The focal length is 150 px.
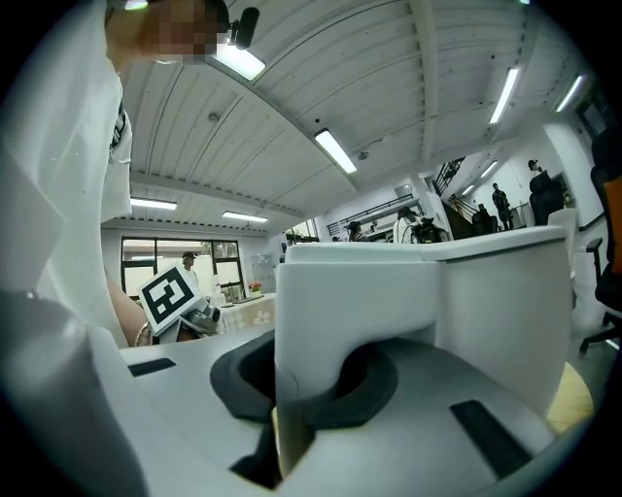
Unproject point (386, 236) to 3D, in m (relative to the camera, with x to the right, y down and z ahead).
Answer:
(1.743, -0.214, 3.078)

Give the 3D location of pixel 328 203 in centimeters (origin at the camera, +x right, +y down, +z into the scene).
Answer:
(53.6, -120.7, 403.9)

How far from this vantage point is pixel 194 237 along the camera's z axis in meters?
3.548

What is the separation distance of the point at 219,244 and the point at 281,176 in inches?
112.74

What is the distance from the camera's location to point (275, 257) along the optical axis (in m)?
5.013

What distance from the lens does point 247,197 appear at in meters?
3.079

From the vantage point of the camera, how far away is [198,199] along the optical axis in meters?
2.545

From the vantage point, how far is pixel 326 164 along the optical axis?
2550 mm

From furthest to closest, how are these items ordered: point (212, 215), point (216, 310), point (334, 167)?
point (212, 215), point (334, 167), point (216, 310)

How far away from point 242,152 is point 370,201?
354.7 centimetres

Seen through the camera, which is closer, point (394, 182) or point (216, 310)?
point (216, 310)

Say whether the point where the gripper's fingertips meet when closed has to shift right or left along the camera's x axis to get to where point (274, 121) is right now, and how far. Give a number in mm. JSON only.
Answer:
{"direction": "left", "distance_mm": 430}

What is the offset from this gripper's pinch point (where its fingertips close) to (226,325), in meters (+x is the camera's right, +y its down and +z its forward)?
(-0.634, 0.572, 0.866)

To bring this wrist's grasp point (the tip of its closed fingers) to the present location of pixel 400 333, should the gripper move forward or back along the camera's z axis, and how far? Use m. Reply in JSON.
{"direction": "back", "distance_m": 0.044}

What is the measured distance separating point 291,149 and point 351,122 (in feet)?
3.266

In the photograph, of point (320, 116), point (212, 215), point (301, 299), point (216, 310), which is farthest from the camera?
point (212, 215)

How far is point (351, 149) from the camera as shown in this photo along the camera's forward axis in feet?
7.544

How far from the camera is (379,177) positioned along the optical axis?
3.258 metres

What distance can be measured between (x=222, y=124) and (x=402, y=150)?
324.6 cm

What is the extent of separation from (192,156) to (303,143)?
5.504 feet

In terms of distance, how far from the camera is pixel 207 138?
1432 millimetres

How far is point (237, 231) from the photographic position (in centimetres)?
441.5

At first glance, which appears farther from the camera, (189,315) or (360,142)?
(360,142)

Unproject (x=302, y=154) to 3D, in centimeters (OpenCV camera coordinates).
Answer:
(-10.5, -151.7, 220.5)

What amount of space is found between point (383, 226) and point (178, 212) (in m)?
4.818

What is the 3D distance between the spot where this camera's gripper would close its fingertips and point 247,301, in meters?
1.524

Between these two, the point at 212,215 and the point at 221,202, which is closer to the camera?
the point at 221,202
